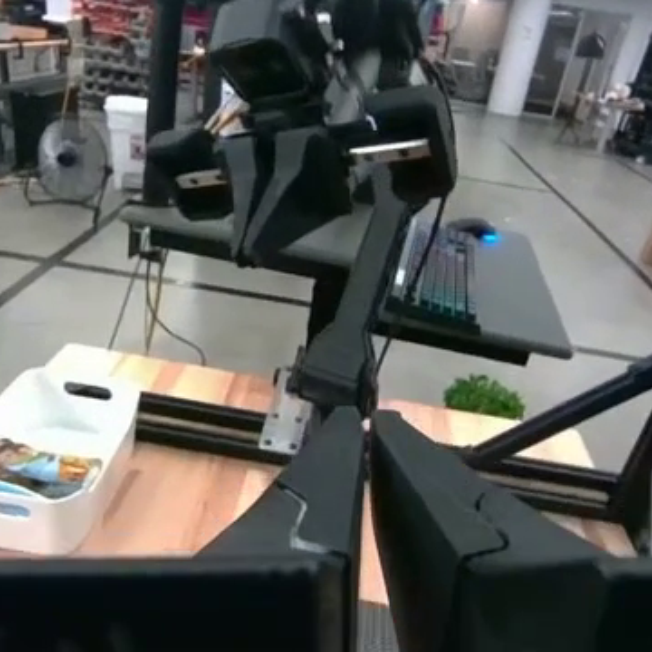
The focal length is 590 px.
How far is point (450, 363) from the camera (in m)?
2.51
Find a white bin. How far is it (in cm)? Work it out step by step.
Location: (127, 107)
Endpoints: (125, 96), (125, 187)
Apparent span = 187 − 96 = 91 px
Real span ≈ 54.9 cm
Distance from the camera = focal length × real span ÷ apparent span = 590 × 54.9 ÷ 91 = 355.9 cm
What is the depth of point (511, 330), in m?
0.94
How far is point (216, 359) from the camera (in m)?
2.43
